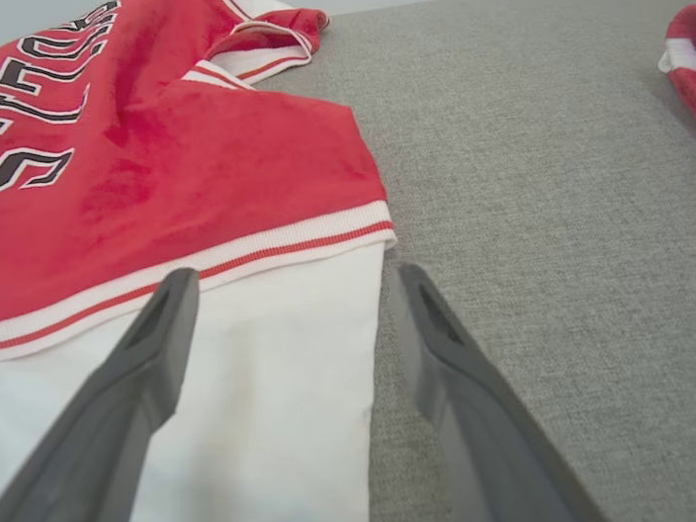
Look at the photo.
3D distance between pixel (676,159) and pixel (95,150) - 9 in
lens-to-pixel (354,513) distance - 5 in
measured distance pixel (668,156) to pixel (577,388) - 5 in
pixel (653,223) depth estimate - 7 in
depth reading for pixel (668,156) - 8 in
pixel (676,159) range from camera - 8 in
